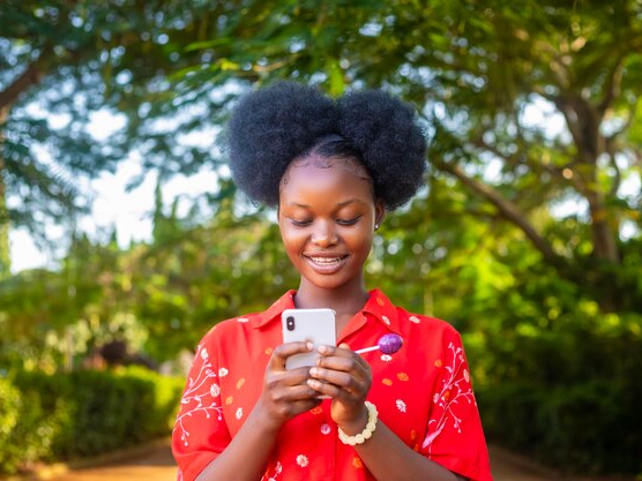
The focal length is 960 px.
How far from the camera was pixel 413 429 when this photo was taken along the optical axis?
2155mm

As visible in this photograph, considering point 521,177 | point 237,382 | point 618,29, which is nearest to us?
point 237,382

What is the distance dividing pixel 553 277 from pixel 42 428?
268 inches

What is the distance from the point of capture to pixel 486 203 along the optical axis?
1229 centimetres

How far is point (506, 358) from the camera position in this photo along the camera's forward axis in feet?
52.4

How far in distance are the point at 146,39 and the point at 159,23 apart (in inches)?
25.7

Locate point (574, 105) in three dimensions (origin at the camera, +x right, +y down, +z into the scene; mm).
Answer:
(3183, -1696, 12048)

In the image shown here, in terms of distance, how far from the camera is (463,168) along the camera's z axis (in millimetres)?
11753

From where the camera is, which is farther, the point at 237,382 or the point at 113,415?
the point at 113,415

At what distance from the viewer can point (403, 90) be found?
8659mm

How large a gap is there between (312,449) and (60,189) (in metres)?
5.62

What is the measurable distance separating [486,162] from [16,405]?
656 centimetres

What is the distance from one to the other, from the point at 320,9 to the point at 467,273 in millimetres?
6995

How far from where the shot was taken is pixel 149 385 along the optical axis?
56.0 feet

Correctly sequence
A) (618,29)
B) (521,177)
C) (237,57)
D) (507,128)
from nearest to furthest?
(237,57) → (618,29) → (507,128) → (521,177)

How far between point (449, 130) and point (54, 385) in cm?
681

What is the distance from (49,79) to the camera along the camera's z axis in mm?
10122

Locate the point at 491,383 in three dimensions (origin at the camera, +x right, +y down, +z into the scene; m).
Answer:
(2.97, 2.50, 16.74)

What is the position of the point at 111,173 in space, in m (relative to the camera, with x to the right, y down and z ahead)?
(-1.60, -0.51, 7.34)

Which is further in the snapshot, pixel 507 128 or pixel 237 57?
pixel 507 128

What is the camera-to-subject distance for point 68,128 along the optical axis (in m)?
8.87

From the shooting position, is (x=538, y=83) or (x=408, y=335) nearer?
(x=408, y=335)

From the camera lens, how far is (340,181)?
2205 millimetres
